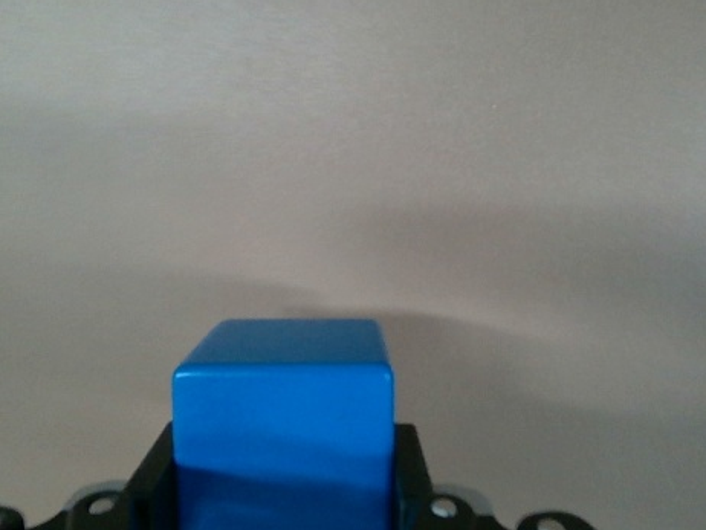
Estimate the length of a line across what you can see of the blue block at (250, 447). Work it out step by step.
Real size ≈ 4.7 cm
Edges: (174, 447), (391, 447)
Size in pixels = 391 − 174 = 217 px
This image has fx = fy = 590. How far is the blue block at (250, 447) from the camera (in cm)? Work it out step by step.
Distance from the camera = focal length × real size / size in pixels = 590 × 4.7 / 217 = 12.8 cm
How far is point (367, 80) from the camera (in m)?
0.205
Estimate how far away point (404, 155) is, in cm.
20.7
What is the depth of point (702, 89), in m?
0.190
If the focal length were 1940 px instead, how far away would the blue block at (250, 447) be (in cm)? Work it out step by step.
Distance from the camera = focal length × real size / size in pixels = 1940 × 4.7 / 217 = 42.0 cm
